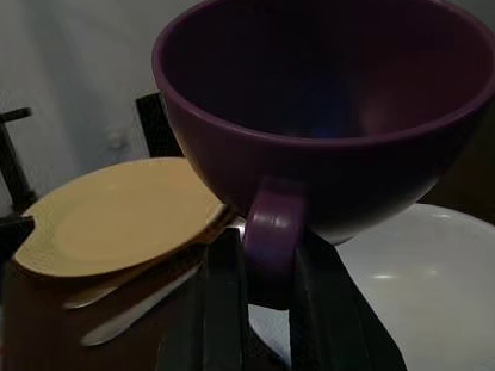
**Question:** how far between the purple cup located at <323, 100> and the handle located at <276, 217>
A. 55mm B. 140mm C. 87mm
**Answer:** C

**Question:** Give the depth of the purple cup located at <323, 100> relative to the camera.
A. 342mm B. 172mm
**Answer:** B

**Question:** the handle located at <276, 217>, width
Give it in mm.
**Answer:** 11mm

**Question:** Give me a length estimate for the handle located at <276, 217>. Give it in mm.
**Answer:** 21mm

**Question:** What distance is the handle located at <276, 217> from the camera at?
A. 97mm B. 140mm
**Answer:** A

